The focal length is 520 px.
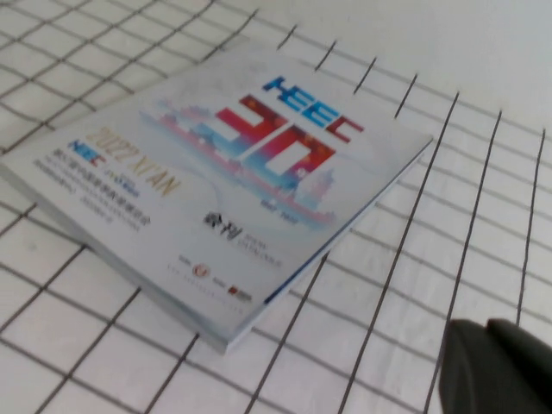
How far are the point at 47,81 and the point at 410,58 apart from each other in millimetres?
355

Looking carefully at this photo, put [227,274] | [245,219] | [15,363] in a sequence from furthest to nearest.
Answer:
[245,219] > [227,274] > [15,363]

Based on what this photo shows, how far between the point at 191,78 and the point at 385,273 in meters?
0.238

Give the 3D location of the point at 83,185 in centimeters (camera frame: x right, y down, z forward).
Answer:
(-12.8, -2.2, 35.3)

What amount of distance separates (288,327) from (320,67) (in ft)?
1.002

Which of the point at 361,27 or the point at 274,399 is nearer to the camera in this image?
the point at 274,399

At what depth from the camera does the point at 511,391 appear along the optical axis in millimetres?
85

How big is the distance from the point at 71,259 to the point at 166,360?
0.296 feet

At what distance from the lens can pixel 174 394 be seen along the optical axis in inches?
11.29

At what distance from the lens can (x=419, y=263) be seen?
1.268 ft

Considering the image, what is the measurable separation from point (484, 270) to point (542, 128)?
229 millimetres

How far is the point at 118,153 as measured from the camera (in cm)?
38.0

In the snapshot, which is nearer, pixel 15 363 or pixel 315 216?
pixel 15 363

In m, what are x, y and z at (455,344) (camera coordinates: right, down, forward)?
(0.037, 0.026, 0.107)

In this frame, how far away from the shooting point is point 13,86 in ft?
1.350

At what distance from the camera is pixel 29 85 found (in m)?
0.416

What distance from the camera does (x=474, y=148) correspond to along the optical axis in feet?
1.627

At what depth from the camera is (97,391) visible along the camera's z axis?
279 millimetres

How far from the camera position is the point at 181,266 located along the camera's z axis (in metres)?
0.326

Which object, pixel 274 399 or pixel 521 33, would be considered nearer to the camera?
pixel 274 399

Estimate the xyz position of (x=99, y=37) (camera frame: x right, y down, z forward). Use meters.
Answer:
(-0.156, -0.162, 0.471)

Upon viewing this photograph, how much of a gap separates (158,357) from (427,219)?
0.237 meters

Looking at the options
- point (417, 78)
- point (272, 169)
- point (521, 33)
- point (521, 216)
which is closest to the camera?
point (272, 169)
